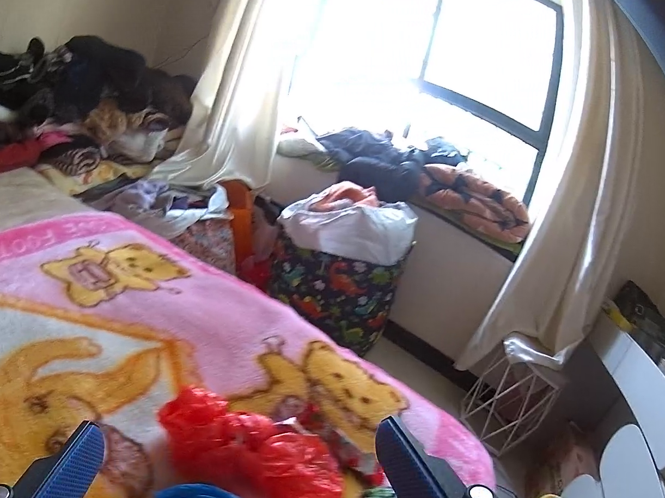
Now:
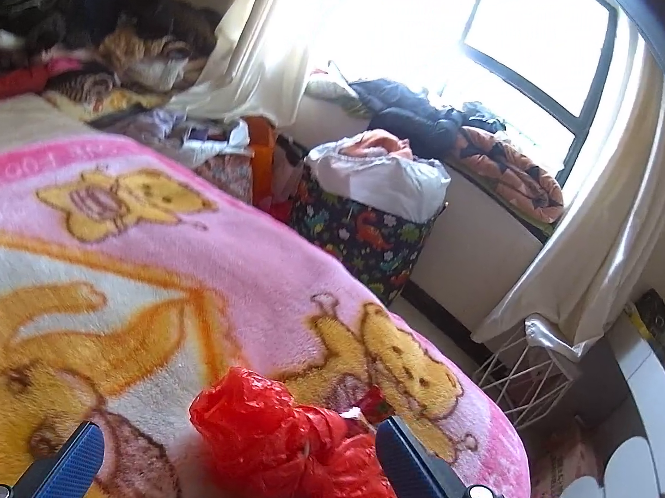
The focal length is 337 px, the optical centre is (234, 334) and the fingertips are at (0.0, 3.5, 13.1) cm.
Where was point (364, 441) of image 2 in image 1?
[290, 437]
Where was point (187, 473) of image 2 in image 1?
[158, 460]
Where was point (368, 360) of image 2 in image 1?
[309, 384]
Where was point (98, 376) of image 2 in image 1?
[96, 401]
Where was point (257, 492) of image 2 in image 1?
[204, 469]
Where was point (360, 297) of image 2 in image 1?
[307, 337]
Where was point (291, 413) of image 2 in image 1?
[224, 413]
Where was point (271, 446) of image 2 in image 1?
[208, 432]
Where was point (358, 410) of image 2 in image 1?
[294, 419]
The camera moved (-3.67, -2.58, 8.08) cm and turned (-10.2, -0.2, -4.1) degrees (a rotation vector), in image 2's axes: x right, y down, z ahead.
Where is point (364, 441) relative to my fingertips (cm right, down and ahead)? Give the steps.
Match in image 1: (290, 437)
Lens distortion: too large to triangulate
Estimated depth ~ 18.4 cm
Right of the camera ~ 7.8 cm
Down from the camera ~ 6.5 cm
From the fingertips = (right, down, depth) - fingertips = (7.8, 6.5, 18.4) - (0.0, 3.5, 13.1) = (7.8, 3.0, 5.3) cm
Would closing now pinch that exact spot? no
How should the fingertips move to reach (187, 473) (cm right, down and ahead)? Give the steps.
Match in image 1: (158, 460)
Lens distortion: small
Without the rotation = (158, 460) rotated by (10.2, 0.2, 4.1) degrees = (156, 390)
Shift in y = 390 - 473 = -83 px
Pixels from centre = 390 - 334 = 56 px
Depth = (focal length * move down - pixels from centre * move ahead) / shift = (337 * (-2.58) - 56 * 8.08) / (-83) = (-869.46 - 452.48) / (-83) = -1321.94 / (-83) = 15.9 cm
Right of the camera ~ -2.4 cm
Down from the camera ~ 7.1 cm
From the fingertips = (right, down, depth) - fingertips = (-2.4, 7.1, 15.9) - (0.0, 3.5, 13.1) = (-2.4, 3.6, 2.8) cm
Would closing now pinch that exact spot? no
